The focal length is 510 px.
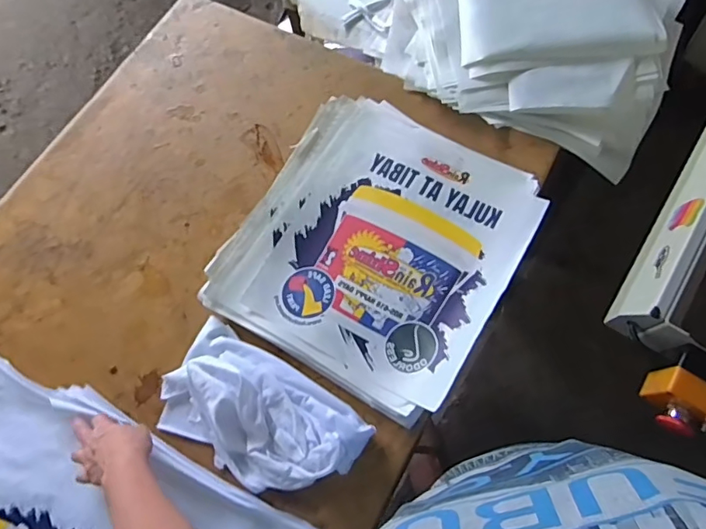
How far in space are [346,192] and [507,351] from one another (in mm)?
779

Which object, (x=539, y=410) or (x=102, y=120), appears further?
(x=539, y=410)

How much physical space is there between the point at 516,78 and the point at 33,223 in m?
0.806

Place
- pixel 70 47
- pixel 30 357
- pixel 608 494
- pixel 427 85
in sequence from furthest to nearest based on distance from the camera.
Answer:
pixel 70 47
pixel 427 85
pixel 30 357
pixel 608 494

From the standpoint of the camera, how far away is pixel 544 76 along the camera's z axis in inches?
32.42

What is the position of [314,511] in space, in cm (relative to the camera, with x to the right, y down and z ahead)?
(-4.8, 31.6, 66.0)

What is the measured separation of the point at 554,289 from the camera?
1363mm

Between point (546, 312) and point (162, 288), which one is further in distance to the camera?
point (546, 312)

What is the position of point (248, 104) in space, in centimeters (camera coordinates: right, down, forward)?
(-17.5, -27.4, 88.9)

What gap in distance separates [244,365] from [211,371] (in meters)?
0.043

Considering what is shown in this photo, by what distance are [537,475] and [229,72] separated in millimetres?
817

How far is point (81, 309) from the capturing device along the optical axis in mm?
785

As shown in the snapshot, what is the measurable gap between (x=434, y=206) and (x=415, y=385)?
0.271 metres

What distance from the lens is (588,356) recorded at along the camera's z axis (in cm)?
129.1

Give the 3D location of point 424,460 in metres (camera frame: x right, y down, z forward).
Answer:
(0.176, 0.480, 1.237)

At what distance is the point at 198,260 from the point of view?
0.795 metres

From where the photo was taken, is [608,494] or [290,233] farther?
[290,233]

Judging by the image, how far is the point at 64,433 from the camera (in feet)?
2.338

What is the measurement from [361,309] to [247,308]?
0.536 ft

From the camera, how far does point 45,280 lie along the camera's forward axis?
2.657 ft

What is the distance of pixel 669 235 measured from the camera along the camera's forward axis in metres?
0.610

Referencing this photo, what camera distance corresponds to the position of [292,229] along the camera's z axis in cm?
77.7

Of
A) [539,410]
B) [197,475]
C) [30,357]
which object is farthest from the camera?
[539,410]
